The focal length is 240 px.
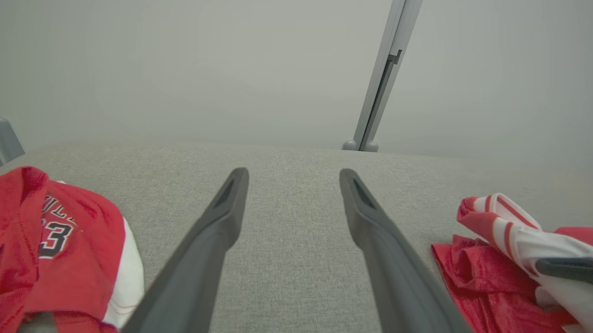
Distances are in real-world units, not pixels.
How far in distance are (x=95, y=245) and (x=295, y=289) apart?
164 millimetres

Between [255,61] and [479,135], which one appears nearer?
[255,61]

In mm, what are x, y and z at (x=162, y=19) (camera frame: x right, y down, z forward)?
(-294, -324, 512)

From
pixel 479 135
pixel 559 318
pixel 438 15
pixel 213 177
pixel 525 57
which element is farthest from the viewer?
pixel 479 135

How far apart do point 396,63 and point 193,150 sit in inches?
20.93

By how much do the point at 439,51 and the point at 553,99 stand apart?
427mm

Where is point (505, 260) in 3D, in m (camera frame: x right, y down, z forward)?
(0.166, 0.075, 0.184)

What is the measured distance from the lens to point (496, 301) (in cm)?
17.7

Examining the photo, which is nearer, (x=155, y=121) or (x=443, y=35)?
(x=443, y=35)

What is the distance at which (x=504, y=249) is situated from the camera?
174 millimetres

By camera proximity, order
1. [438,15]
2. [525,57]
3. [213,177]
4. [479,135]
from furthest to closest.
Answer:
[479,135] → [525,57] → [438,15] → [213,177]

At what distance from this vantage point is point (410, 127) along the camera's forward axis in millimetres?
708

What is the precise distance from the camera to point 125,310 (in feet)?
0.524

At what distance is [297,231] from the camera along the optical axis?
24.2 centimetres

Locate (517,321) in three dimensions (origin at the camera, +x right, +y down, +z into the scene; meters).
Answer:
(0.161, 0.114, 0.167)

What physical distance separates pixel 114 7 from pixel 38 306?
60.6 centimetres

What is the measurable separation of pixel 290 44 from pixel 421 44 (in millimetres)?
326

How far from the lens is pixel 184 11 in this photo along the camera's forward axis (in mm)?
507

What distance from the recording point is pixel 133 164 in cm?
31.6

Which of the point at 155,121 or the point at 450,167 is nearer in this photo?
the point at 450,167

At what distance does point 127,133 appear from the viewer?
0.658 m

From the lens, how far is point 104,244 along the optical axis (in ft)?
0.642

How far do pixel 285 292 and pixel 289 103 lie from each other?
0.523m
